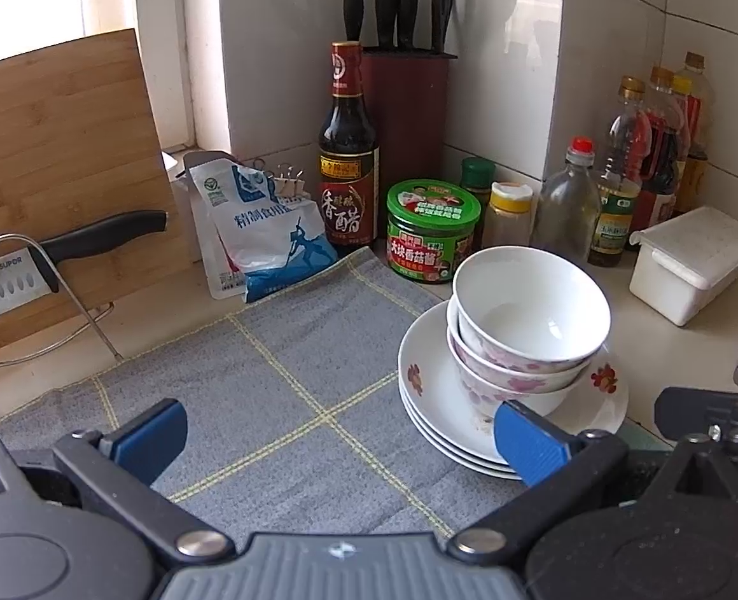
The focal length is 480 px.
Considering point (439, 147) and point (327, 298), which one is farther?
point (439, 147)

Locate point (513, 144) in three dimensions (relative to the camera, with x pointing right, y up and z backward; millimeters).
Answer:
(164, 174, -498)

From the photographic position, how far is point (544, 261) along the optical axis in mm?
313

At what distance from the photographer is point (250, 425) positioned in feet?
1.11

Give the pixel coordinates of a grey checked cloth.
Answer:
(233, 373)

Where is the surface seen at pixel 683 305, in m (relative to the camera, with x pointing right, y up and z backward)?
(0.335, -0.007, -0.426)

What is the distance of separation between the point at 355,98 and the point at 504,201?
0.19 m

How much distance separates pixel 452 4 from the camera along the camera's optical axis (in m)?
0.46

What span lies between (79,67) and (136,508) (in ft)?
1.37

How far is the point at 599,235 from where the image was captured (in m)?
0.52

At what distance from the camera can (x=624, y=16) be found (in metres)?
0.46

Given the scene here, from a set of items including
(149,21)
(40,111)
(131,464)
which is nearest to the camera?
(131,464)

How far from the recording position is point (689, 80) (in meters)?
0.52

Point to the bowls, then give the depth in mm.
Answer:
[530,309], 318 mm

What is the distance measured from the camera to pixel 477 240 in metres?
0.53

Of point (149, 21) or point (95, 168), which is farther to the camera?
point (149, 21)

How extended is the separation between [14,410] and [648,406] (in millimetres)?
550

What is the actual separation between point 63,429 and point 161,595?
1.162ft

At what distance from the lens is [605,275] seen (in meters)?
0.52
